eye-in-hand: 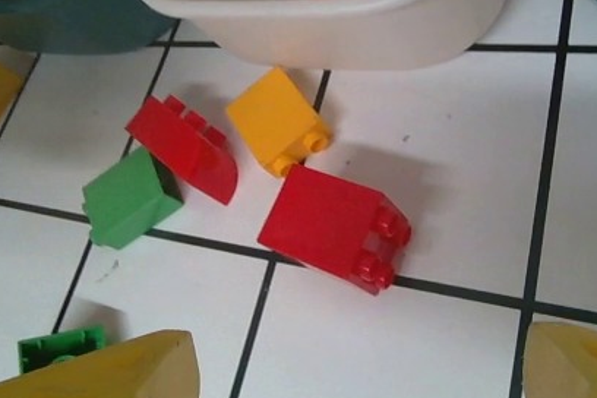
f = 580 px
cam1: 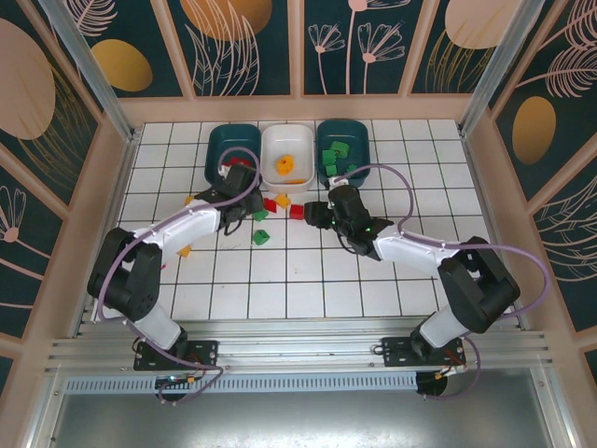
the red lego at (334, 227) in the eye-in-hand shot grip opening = 31 mm
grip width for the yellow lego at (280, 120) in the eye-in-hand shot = 31 mm
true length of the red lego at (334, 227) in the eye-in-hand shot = 52 mm
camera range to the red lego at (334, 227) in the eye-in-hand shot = 196 mm
